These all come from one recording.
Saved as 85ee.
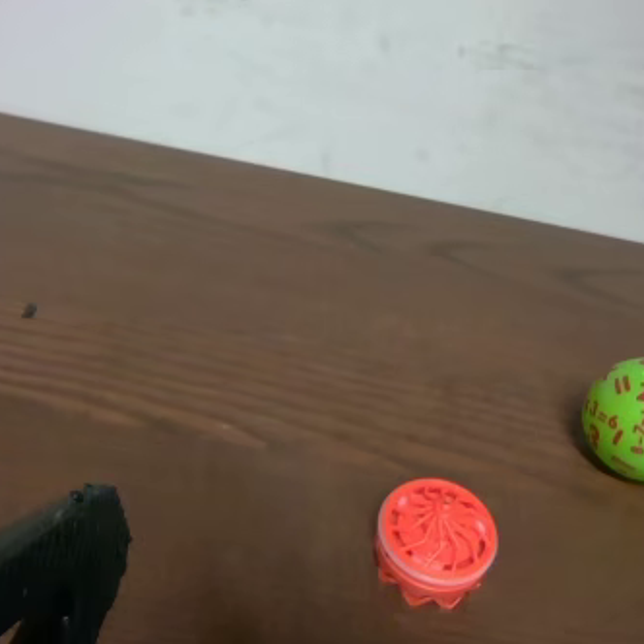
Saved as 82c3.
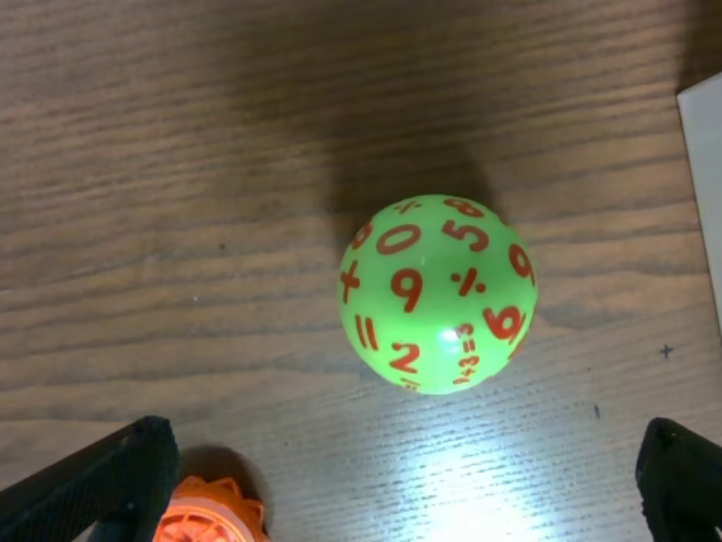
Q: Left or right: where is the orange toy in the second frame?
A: left
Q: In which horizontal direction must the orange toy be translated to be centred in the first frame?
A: left
